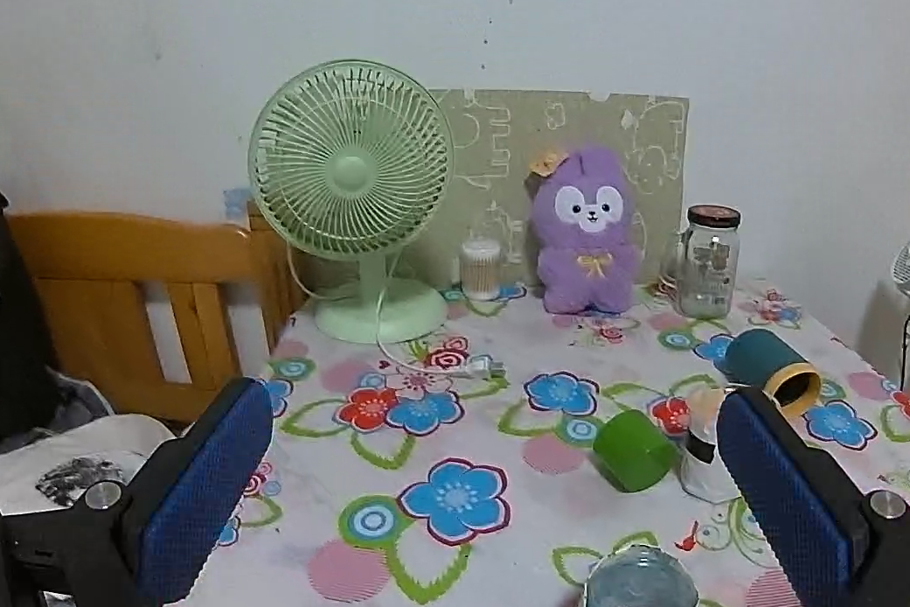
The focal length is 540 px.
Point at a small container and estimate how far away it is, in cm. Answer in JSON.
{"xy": [706, 278], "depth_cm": 65.5}
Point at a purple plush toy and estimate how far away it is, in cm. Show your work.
Location: (580, 214)
Edge pixels: (574, 151), (595, 308)
Size in the image = √((595 − 574)² + (308 − 151)²) = 158 px
Real size ≈ 21.2 cm
Depth = focal length × real size / size in the image = 540 × 21.2 / 158 = 72.5 cm
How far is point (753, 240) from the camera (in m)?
0.80
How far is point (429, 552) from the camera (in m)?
0.32
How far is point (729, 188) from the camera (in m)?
0.77
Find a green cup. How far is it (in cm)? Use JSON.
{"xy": [634, 456], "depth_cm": 36.2}
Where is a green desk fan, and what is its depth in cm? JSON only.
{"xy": [352, 143], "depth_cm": 51.5}
